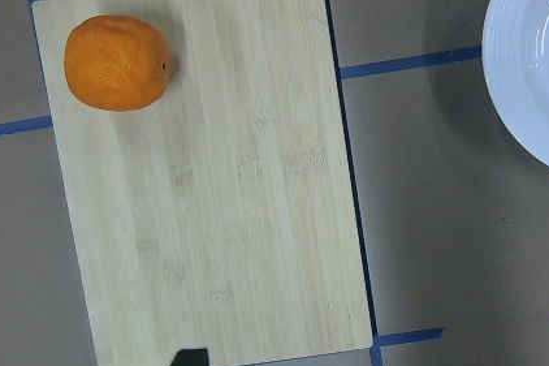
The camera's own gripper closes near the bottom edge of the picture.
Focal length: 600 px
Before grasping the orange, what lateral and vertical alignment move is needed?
7.0 inches to the left, 3.7 inches up
